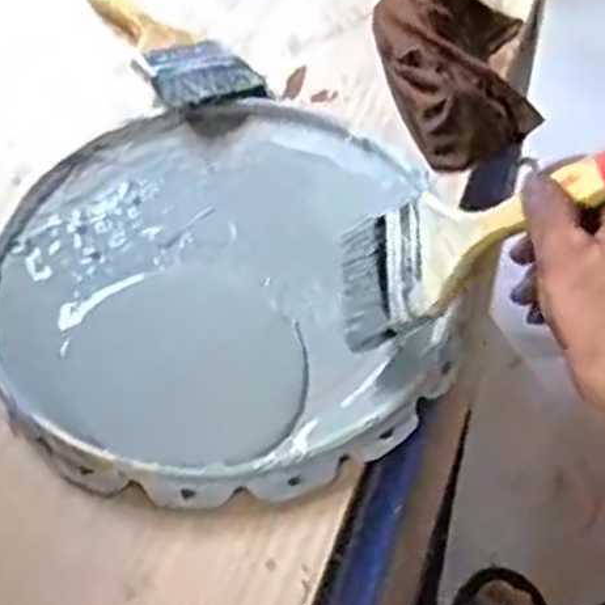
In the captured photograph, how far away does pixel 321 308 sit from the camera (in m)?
0.62

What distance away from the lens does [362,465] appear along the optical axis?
22.25 inches

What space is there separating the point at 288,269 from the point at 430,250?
12.8 centimetres

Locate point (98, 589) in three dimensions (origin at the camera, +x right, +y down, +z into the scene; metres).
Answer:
(-0.107, 0.151, 0.534)

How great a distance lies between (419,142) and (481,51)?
9.5 centimetres

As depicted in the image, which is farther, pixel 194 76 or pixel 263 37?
pixel 263 37

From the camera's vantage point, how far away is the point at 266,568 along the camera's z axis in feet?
1.75

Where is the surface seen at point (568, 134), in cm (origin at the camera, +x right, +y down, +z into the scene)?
(33.8, -21.4, 126.7)

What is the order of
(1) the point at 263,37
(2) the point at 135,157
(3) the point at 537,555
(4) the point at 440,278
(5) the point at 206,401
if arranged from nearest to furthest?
1. (4) the point at 440,278
2. (5) the point at 206,401
3. (2) the point at 135,157
4. (1) the point at 263,37
5. (3) the point at 537,555

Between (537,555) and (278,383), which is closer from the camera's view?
(278,383)

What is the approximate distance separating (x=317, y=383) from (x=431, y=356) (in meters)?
0.07

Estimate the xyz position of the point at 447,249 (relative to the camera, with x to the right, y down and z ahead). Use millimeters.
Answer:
(77, -28, 531)

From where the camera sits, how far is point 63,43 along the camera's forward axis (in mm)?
770

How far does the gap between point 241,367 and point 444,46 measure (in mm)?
285

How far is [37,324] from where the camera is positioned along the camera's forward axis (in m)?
0.62

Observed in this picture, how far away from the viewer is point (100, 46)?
2.521 ft

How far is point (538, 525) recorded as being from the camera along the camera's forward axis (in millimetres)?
873

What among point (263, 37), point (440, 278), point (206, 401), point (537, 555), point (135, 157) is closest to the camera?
point (440, 278)

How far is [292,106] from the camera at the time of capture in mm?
718

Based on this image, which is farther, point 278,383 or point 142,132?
point 142,132

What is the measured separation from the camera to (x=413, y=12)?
2.377 feet

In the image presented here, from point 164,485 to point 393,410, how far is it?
0.14m

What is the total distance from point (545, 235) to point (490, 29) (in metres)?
0.35
